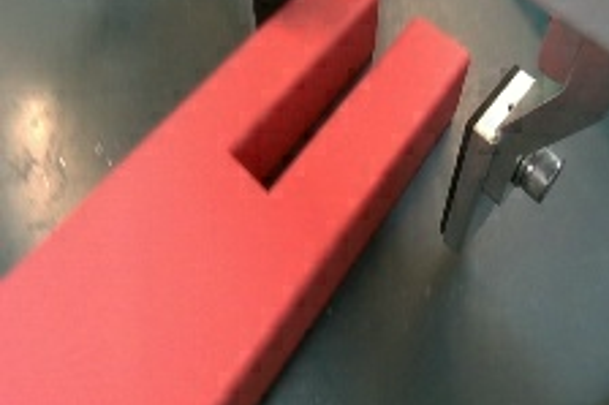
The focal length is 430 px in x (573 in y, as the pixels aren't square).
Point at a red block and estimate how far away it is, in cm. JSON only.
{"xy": [140, 341], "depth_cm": 10.3}
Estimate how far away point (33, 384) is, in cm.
9.8
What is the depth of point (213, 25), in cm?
18.5
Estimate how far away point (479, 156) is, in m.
0.11
